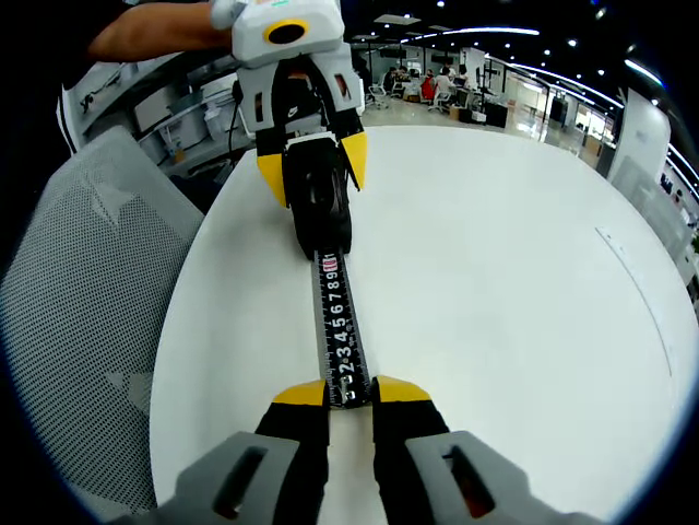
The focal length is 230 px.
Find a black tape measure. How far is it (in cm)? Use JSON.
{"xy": [347, 380], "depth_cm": 11.1}
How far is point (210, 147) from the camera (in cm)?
83.0
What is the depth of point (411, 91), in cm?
392.7
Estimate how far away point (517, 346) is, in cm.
12.5
